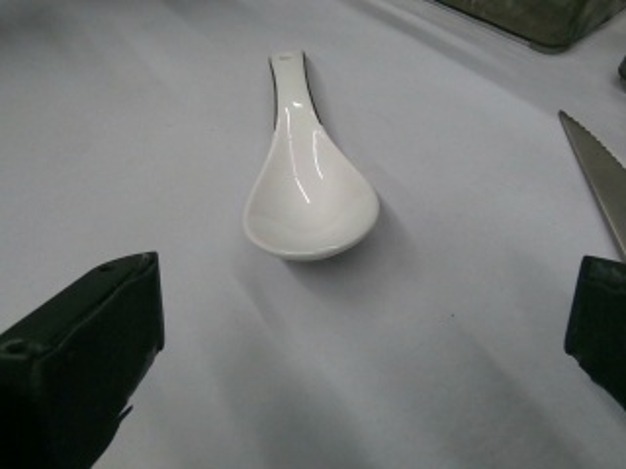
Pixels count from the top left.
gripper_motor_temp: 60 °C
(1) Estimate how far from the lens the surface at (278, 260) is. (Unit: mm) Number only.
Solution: 142
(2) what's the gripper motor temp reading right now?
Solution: The gripper motor temperature reads 60 °C.
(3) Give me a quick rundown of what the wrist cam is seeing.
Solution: A white soup spoon is lying on a pale, smooth surface, with its bowl toward the camera and its handle pointing away. Part of a serrated blade shows at the right edge, and a dark greenish object is cut off at the top right. Two dark gripper fingers come in at the lower left and right.
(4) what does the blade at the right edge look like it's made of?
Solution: It looks like metal.
